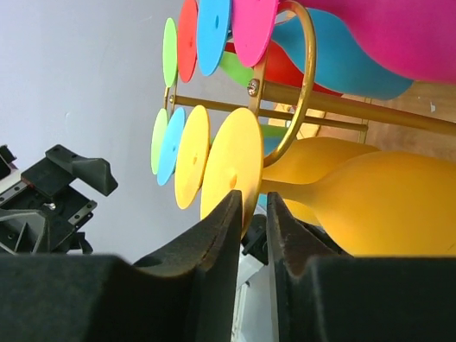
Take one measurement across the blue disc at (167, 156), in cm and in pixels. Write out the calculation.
Physical span ≈ 7.3 cm
Edges: (161, 185), (179, 108)
Apparent span = √((179 − 161)² + (185 − 108)²) = 79 px
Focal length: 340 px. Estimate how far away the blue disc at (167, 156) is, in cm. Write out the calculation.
Distance from the camera = focal length × physical span ÷ apparent span = 340 × 7.3 ÷ 79 = 31.4 cm
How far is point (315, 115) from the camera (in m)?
0.693
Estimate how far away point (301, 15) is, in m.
0.137
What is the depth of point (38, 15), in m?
0.669
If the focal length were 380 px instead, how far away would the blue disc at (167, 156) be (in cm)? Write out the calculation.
Distance from the camera = focal length × physical span ÷ apparent span = 380 × 7.3 ÷ 79 = 35.1 cm
